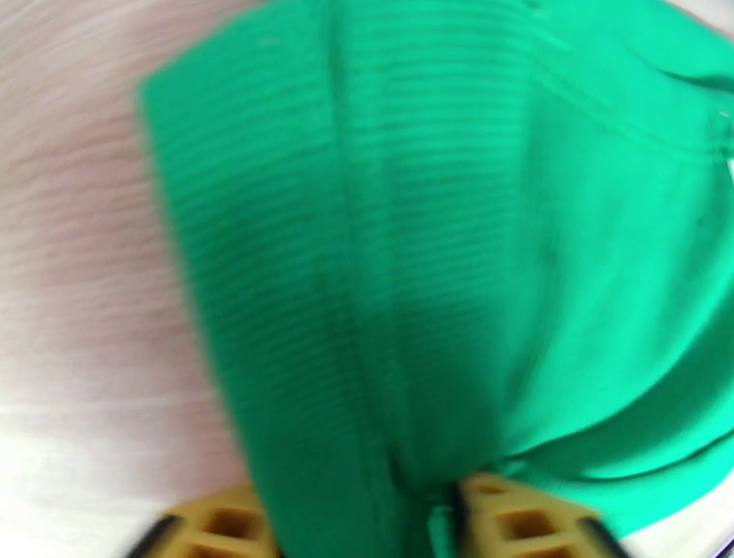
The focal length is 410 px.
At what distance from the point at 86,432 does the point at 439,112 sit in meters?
0.112

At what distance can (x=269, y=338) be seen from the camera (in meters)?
0.076

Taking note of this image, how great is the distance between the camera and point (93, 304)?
0.236 ft

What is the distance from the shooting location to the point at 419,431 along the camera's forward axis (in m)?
0.083

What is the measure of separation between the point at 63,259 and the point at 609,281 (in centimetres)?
12.8

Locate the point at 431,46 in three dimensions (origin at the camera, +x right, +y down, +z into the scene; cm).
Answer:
(1.3, -4.6, 7.0)

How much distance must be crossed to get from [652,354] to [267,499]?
4.35 inches

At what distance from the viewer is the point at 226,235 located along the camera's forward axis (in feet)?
0.237

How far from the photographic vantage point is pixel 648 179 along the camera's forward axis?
0.282ft

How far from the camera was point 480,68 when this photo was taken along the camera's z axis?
0.072 meters

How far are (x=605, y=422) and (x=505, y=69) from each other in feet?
0.326

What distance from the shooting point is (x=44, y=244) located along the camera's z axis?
0.067m

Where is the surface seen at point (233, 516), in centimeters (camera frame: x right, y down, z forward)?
(-2.8, 4.8, 6.9)

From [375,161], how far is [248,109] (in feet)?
0.086

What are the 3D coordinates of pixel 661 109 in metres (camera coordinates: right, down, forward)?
(0.083, -0.049, 0.082)

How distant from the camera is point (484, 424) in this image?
3.36 inches

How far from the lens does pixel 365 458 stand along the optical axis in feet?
0.264

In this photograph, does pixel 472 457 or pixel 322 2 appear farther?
pixel 472 457

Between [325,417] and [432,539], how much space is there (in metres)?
0.044
